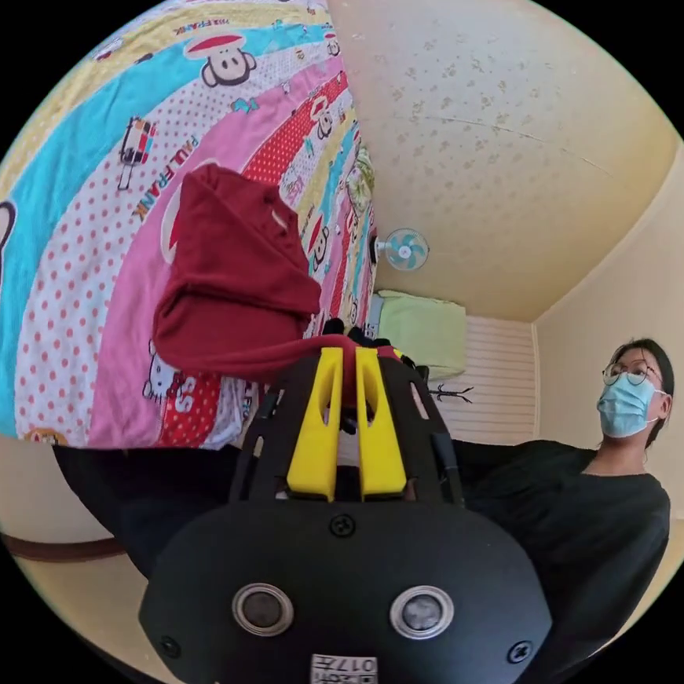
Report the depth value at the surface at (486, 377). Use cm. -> 272.8cm.
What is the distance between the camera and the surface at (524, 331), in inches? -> 107.4in.
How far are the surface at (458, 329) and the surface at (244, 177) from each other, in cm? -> 284.3cm.
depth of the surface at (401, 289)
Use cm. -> 265.3cm.
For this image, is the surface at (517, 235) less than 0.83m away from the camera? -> No.
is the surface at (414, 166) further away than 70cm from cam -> Yes.
